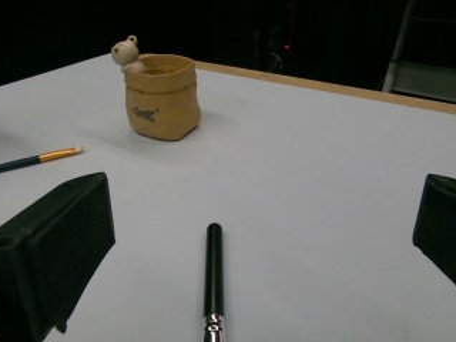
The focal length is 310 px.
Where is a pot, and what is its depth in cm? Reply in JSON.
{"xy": [161, 100], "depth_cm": 32.0}
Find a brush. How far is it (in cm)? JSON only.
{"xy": [12, 166], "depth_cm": 31.0}
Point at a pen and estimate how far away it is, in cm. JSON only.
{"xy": [213, 278], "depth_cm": 18.6}
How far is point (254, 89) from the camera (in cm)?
47.8
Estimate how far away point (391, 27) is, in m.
1.564
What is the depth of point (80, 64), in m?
0.605
